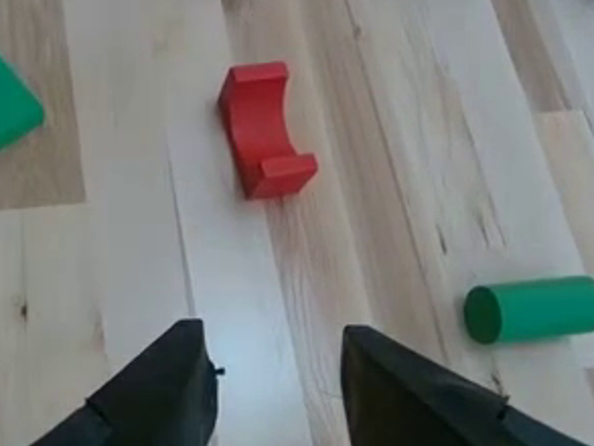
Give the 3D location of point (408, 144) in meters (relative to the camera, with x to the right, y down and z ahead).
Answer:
(0.060, -0.043, 0.373)

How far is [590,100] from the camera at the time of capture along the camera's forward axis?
425 millimetres

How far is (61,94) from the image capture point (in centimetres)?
31.9

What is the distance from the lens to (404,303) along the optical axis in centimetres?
33.9

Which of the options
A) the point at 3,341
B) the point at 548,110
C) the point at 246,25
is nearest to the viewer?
the point at 3,341

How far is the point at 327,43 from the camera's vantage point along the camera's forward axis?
38.0cm

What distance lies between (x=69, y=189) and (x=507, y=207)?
23.5cm

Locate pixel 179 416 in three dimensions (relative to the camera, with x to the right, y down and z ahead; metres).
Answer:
(-0.014, 0.023, 0.077)

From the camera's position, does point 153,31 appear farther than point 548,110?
No

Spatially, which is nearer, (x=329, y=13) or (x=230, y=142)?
(x=230, y=142)

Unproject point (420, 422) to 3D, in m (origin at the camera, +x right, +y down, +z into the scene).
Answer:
(0.014, 0.023, 0.077)

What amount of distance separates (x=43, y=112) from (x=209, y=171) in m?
0.086

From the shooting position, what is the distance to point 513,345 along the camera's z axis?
350 millimetres

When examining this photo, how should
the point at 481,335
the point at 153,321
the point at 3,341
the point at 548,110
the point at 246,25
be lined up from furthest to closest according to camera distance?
the point at 548,110, the point at 246,25, the point at 481,335, the point at 153,321, the point at 3,341

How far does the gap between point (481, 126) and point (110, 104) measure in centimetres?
21.0

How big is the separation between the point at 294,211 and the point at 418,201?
0.230 feet

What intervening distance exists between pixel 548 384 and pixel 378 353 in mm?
288

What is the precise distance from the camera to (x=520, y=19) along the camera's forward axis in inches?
16.98

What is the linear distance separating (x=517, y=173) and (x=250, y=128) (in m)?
0.158

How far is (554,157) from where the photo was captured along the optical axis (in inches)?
15.82

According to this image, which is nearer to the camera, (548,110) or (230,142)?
(230,142)

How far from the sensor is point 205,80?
0.348 metres

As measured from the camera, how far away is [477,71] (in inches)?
15.99
